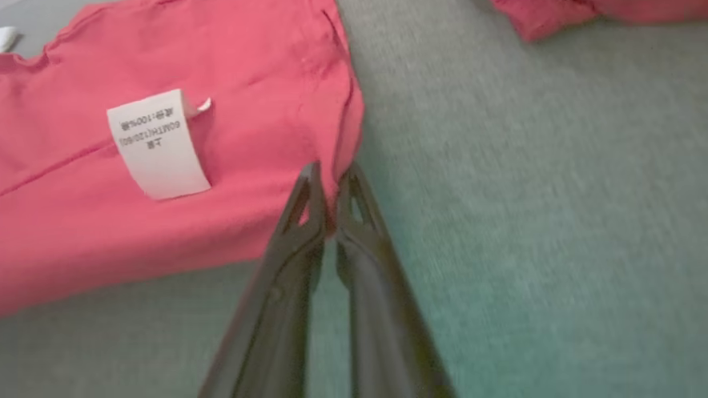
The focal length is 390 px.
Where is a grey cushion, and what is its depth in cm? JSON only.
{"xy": [601, 162], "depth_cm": 14.7}
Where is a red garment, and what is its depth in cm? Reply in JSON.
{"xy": [27, 224], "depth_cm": 15.8}
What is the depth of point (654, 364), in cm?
11.7
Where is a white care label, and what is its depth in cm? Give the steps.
Location: (149, 120)
Endpoints: (155, 95), (180, 195)
Size in pixels = sqrt((180 - 155)^2 + (195 - 95)^2) = 103 px
Real size: about 3.5 cm
Distance = focal length * real size / size in pixels = 390 * 3.5 / 103 = 13.3 cm
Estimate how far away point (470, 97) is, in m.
0.172
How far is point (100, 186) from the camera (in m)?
0.158
